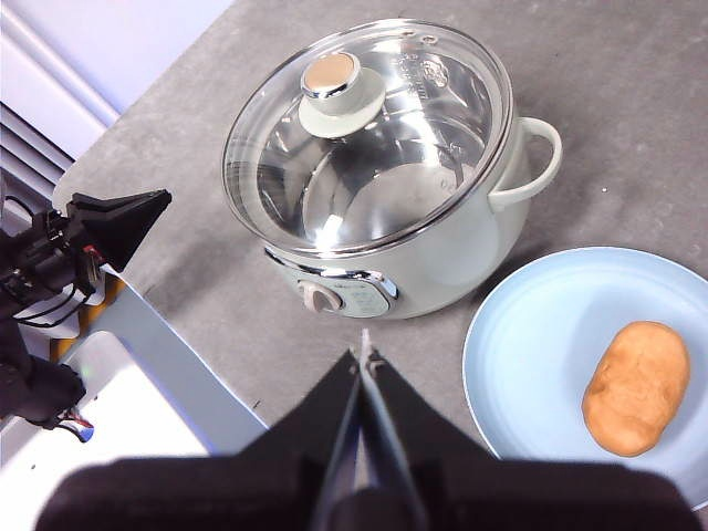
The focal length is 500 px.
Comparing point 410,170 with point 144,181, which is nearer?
point 410,170

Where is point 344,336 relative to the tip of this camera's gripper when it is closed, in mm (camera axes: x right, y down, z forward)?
(-17, 43, 337)

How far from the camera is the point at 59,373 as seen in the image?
533 millimetres

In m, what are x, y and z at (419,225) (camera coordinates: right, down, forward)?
(0.039, -0.027, 0.340)

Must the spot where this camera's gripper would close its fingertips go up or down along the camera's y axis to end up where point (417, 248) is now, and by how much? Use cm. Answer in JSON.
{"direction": "up", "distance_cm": 3.7}

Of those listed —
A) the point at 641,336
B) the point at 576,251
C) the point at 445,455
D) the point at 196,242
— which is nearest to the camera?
the point at 445,455

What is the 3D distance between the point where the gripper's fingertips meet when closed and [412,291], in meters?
0.26

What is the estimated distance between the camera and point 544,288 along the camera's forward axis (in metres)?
0.42

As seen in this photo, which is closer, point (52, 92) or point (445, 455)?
point (445, 455)

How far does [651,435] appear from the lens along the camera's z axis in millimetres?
312

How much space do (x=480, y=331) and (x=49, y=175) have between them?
1322 millimetres

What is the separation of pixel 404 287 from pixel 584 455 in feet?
0.57

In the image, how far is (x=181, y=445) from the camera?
1.689 ft

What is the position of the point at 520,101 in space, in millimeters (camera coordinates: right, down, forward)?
(166, -172, 529)

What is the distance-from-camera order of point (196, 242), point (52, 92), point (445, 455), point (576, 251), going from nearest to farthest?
point (445, 455) < point (576, 251) < point (196, 242) < point (52, 92)

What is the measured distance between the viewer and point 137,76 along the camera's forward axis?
1.35 m

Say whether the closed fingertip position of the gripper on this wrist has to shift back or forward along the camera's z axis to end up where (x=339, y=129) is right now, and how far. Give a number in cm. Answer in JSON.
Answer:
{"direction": "forward", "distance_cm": 22.4}

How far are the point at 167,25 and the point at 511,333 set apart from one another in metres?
1.31

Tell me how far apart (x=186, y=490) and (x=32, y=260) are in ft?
1.53

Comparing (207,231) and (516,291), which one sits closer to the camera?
(516,291)

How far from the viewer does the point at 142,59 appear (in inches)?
52.33

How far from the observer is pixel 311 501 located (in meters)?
0.07

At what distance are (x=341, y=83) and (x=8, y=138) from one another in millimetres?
1223

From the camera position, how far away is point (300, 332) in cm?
48.9

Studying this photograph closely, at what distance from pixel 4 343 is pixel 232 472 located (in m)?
0.53

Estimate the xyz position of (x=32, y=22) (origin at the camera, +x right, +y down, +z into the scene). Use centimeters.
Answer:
(-75.2, -55.0, 113.0)

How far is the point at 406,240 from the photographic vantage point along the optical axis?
34.2 cm
